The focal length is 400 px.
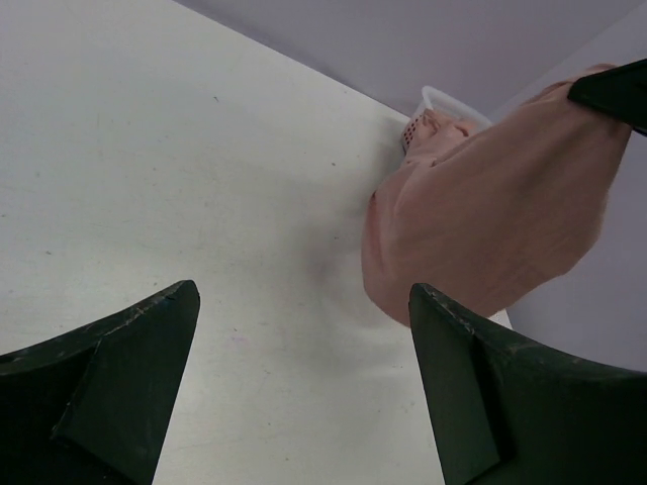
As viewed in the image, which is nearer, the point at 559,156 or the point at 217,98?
the point at 559,156

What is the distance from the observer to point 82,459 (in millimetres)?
80

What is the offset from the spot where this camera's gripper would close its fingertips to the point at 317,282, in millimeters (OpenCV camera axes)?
(8, 30, 370)

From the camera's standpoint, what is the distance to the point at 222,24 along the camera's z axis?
0.642 metres

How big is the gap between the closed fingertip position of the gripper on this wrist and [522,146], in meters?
0.235

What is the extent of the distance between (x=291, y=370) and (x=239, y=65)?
463mm

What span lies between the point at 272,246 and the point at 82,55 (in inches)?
12.34

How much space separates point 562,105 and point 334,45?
52.4cm

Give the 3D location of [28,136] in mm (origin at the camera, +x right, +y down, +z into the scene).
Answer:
(-279, -106, 381)

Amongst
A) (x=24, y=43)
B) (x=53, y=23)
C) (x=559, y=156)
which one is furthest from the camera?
(x=53, y=23)

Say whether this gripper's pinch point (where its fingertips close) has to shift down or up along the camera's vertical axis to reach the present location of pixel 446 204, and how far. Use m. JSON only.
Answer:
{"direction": "up", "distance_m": 0.052}

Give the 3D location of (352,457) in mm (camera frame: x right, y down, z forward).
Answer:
(41, 235, 440)

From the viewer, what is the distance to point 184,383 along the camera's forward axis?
370 millimetres

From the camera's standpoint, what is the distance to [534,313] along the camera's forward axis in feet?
2.587

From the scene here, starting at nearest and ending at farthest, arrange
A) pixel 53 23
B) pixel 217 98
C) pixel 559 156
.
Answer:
1. pixel 559 156
2. pixel 53 23
3. pixel 217 98

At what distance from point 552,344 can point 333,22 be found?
0.714 meters

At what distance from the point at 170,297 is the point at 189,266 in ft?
1.023

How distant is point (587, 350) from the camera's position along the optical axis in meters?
0.710

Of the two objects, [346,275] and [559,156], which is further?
[346,275]

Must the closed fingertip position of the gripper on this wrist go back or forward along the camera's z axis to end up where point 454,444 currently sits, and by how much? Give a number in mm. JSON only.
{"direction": "back", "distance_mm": 49}

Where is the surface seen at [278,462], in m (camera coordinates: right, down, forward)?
(-0.037, 0.214, 0.390)

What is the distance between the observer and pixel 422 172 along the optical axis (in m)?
0.352

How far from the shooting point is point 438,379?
0.374ft

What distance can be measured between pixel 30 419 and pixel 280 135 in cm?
57.0

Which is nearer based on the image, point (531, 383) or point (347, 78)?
point (531, 383)

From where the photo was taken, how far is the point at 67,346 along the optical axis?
86 millimetres

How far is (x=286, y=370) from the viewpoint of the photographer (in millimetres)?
439
